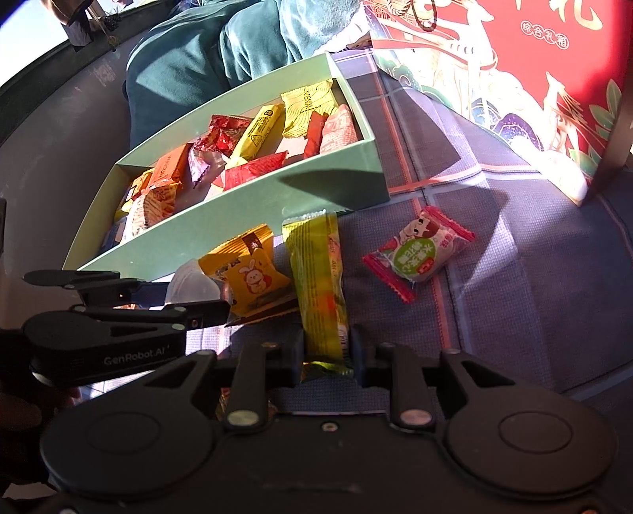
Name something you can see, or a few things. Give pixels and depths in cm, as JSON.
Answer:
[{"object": "long yellow-green foil packet", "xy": [319, 277], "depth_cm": 13.7}]

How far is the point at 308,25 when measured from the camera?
0.40 metres

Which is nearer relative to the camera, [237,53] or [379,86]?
[379,86]

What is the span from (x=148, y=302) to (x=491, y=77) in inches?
12.90

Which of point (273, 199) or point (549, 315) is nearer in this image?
point (549, 315)

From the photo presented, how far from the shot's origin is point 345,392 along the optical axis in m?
0.15

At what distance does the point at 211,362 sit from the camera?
8.4cm

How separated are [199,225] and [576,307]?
0.875 feet

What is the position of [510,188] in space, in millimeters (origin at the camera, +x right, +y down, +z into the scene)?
(136, -54, 187)

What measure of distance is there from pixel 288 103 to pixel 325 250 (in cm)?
25.7

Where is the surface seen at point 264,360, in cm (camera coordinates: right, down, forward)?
(-1.9, 3.0, 8.3)

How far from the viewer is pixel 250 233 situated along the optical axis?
0.20 m

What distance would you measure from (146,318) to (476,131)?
0.29 metres

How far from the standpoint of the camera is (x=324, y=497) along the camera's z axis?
0.04 meters

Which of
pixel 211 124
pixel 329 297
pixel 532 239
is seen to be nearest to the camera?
pixel 329 297

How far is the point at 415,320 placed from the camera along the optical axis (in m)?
0.16

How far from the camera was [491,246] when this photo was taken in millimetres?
169

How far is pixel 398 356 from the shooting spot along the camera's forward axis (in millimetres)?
87
